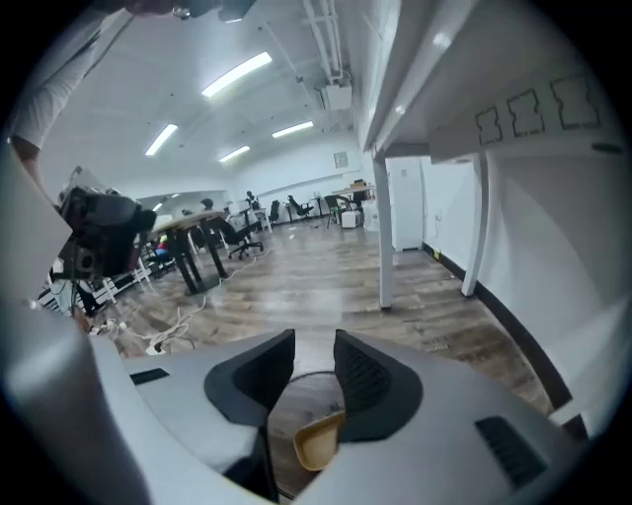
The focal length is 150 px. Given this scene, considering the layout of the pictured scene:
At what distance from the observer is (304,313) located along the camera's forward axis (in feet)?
2.648

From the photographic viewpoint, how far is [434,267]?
3.023 feet

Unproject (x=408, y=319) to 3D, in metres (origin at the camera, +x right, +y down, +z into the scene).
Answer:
(0.439, 0.304, 0.589)

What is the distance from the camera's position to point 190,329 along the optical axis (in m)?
0.779

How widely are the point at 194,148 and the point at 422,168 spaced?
6.211 metres

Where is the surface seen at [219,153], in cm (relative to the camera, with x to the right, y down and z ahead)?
(-368.7, -393.5, 445.3)

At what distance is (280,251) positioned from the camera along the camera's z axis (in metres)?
2.207

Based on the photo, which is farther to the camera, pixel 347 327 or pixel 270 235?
pixel 270 235

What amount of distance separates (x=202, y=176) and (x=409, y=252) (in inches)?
269.64

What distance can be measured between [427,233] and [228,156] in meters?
5.846

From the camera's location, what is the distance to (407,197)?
1.154 metres

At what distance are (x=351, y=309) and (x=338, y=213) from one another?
2.624 metres

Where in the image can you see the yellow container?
(318, 440)

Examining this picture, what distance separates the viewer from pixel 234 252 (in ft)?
9.135

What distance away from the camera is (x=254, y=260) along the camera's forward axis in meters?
2.014

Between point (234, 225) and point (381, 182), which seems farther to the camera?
point (234, 225)

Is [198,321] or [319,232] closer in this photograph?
[198,321]

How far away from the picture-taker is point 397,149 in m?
0.477
